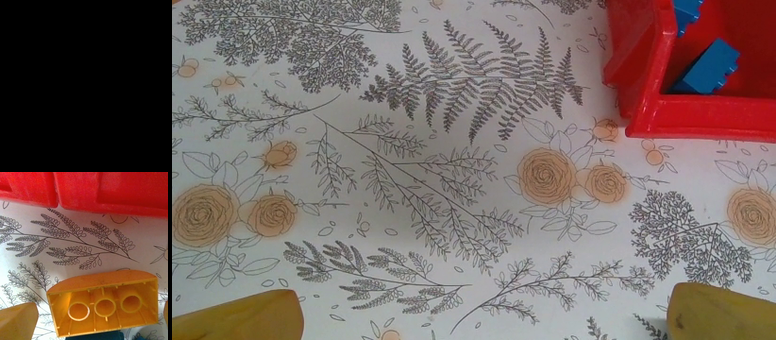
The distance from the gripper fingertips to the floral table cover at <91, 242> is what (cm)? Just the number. 4.5
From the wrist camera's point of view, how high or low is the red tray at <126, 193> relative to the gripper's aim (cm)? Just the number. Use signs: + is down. -7.1
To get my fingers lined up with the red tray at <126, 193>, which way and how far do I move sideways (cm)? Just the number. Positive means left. -0.9
